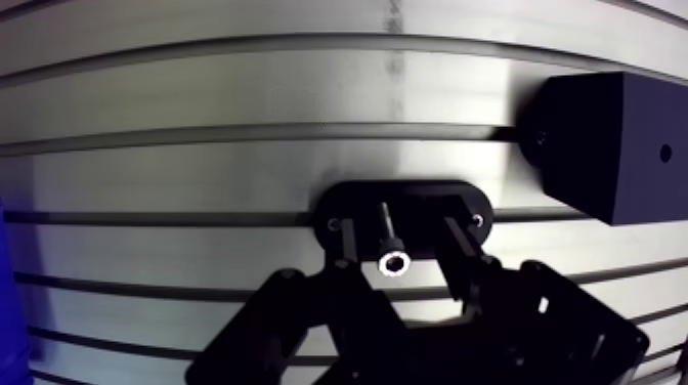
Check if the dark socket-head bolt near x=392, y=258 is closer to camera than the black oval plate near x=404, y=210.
yes
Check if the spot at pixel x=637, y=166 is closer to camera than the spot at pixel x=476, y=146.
yes
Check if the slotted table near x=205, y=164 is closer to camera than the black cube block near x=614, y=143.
no
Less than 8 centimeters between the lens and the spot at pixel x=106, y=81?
no
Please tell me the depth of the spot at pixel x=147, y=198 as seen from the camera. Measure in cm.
22.1 centimeters or so.
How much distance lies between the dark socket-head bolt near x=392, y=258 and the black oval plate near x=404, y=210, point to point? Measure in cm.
About 4.0 centimeters apart.
